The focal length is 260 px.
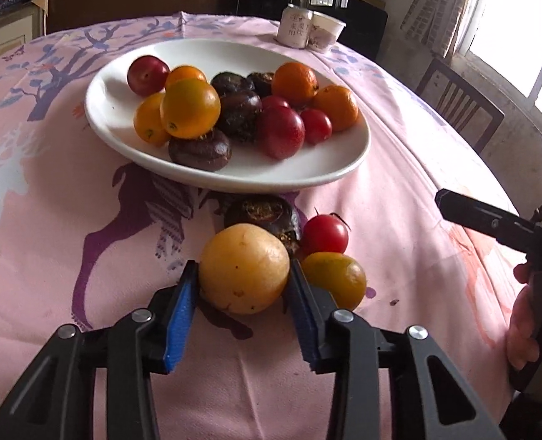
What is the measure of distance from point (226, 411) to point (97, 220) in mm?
129

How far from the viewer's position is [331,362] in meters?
0.069

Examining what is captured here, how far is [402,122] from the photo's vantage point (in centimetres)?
33.0

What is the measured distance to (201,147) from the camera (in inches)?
5.80

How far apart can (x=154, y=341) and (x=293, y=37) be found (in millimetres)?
542

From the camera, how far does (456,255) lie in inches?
7.68

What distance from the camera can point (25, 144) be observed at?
139 mm

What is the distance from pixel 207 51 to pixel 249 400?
13.43 inches

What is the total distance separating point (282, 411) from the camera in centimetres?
10.0

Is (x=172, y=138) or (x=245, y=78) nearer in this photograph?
(x=172, y=138)

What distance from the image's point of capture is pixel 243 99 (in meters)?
0.164

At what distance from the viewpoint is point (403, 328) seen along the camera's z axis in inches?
5.58

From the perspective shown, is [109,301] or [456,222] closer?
[109,301]

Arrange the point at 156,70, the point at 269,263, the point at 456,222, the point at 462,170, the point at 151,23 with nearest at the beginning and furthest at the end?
the point at 269,263 → the point at 456,222 → the point at 156,70 → the point at 462,170 → the point at 151,23

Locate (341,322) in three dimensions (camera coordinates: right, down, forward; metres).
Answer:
(0.023, 0.033, 0.077)

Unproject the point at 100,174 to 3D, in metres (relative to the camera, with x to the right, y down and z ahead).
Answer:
(-0.119, -0.031, 0.149)

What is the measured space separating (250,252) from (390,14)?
183.4cm
